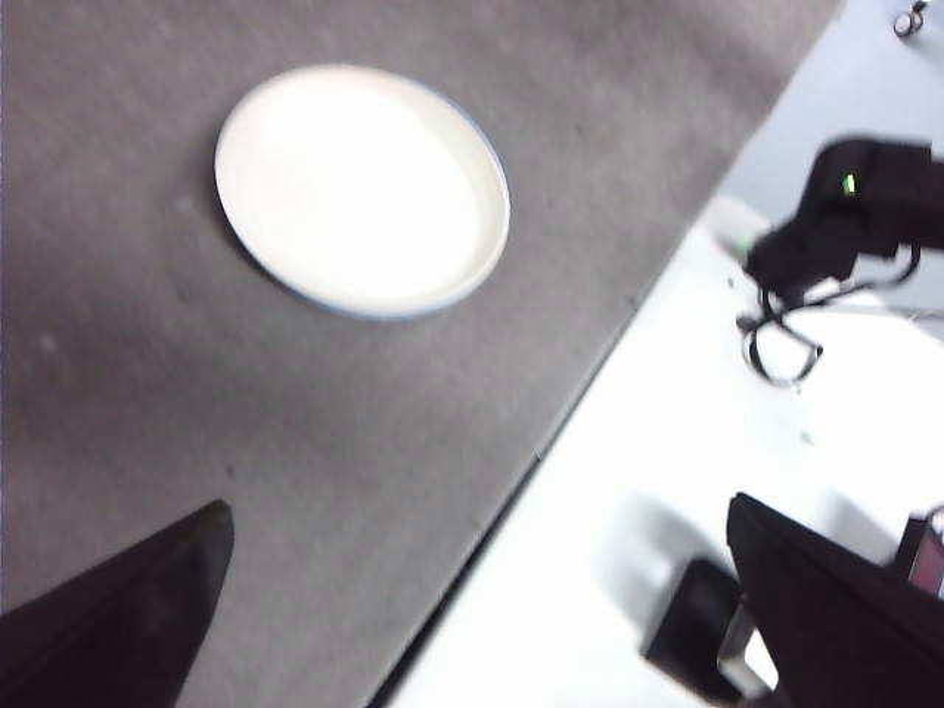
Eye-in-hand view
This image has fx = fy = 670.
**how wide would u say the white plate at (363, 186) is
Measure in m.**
0.206 m

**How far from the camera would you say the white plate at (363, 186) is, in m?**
0.498 m

